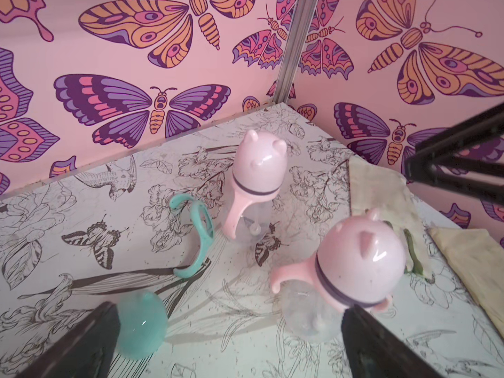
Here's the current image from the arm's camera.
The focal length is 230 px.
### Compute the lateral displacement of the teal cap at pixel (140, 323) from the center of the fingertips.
10 cm left

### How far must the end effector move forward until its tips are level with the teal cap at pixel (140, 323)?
around 10 cm

